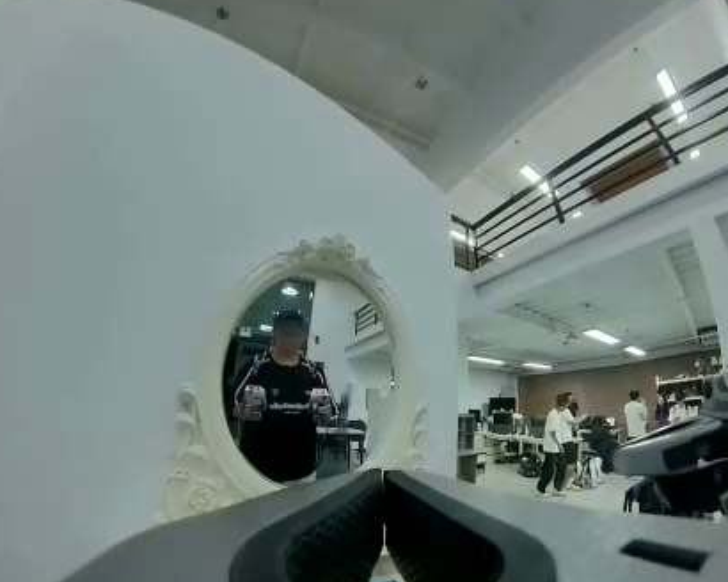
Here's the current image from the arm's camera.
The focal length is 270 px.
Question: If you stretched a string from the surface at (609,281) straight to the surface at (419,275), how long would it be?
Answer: Roughly 111.3 in in a straight line.

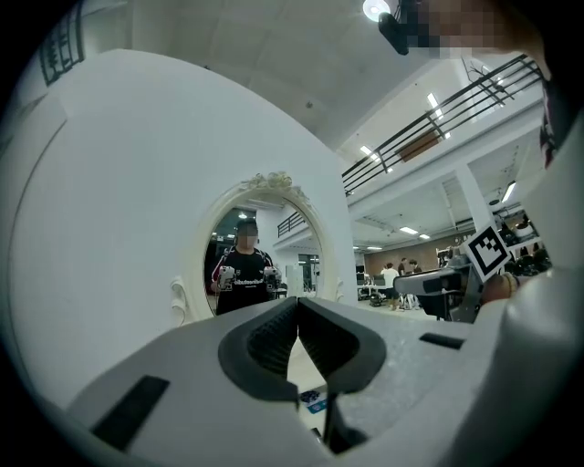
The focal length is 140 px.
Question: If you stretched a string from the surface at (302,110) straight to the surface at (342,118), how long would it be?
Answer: Roughly 47.2 in in a straight line.

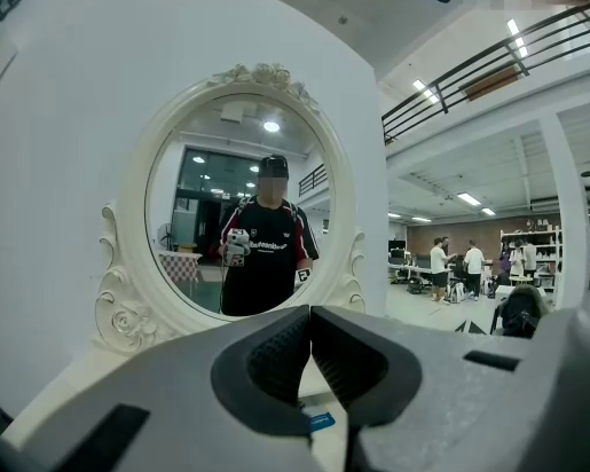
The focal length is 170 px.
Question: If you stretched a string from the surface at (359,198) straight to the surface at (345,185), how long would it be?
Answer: Roughly 2.6 in in a straight line.

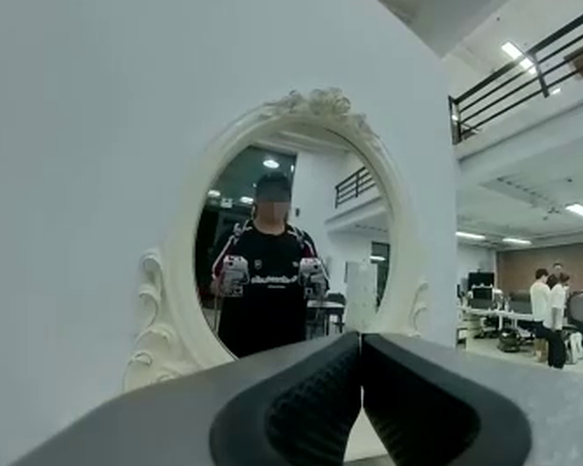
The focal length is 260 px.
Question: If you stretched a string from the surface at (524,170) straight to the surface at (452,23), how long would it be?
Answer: Roughly 106.1 in in a straight line.

